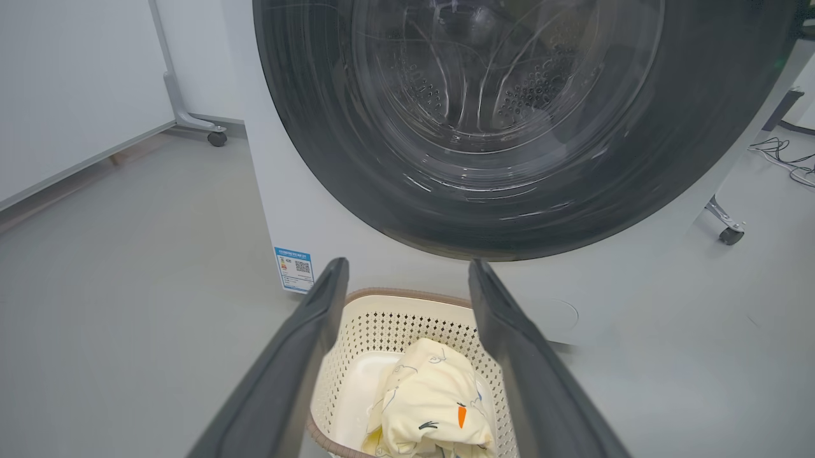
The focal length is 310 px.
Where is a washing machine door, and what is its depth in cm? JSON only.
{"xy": [305, 127], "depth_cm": 34.6}
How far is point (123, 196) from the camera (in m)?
0.831
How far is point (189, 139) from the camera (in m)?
1.151
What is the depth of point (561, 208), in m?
0.347
